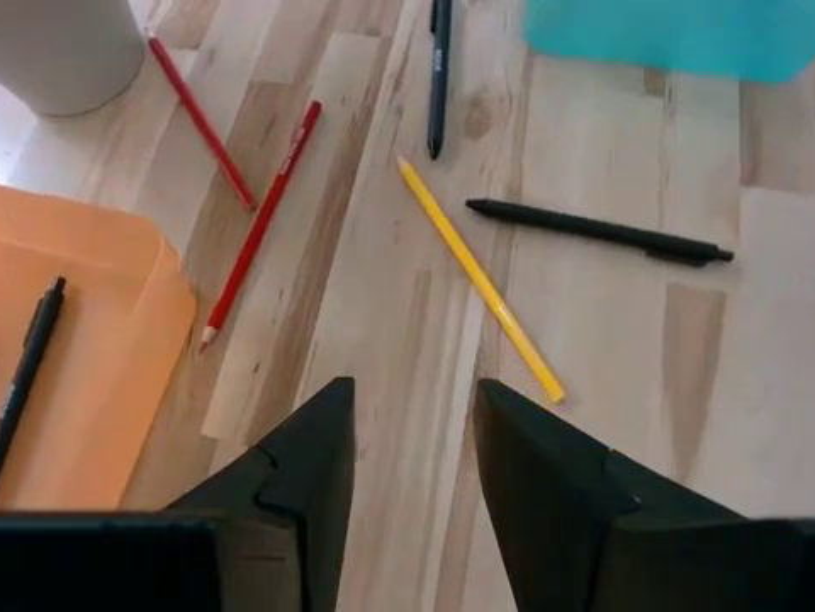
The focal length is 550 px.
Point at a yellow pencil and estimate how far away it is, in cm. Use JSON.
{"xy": [462, 254], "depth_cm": 30.8}
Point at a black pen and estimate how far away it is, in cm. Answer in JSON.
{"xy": [678, 249], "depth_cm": 29.5}
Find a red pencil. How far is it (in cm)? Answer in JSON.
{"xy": [299, 138], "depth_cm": 34.2}
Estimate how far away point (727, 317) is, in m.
0.288
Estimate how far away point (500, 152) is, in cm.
33.3
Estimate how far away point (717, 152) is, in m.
0.323
